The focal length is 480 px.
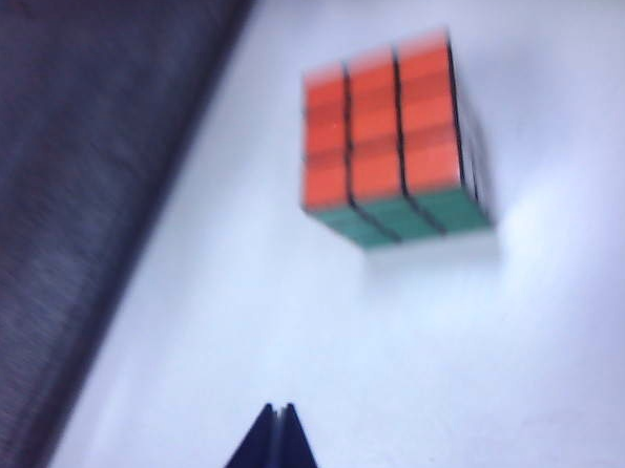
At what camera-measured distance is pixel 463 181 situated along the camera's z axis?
15.5 cm

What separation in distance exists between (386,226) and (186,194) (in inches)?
5.58

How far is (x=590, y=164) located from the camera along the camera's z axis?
18.6 centimetres

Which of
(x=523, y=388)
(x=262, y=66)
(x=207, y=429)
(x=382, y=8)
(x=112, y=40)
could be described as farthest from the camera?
(x=112, y=40)

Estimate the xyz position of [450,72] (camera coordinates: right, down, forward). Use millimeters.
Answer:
(47, -55, 163)

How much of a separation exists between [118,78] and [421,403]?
0.882ft

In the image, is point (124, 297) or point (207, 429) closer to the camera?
point (207, 429)

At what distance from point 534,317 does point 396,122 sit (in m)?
0.09

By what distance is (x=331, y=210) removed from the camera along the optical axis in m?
0.17

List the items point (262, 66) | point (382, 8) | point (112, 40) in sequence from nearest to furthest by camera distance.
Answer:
point (382, 8) → point (262, 66) → point (112, 40)

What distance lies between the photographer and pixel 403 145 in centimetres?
16.3

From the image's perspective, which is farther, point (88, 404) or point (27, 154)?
point (27, 154)

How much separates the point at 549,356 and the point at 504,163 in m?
0.08

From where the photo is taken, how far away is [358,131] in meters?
0.17

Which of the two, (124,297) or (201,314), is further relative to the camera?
(124,297)

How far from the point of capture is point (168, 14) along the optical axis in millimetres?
310

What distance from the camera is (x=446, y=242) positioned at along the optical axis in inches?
7.99

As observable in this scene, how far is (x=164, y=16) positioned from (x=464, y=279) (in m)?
0.25

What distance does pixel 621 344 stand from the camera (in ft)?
0.54

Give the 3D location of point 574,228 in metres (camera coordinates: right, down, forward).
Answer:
(0.100, -0.002, 0.182)

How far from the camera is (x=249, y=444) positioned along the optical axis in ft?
0.28

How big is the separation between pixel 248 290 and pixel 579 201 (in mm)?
154

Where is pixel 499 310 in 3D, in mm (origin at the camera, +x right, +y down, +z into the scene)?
(73, 30, 185)
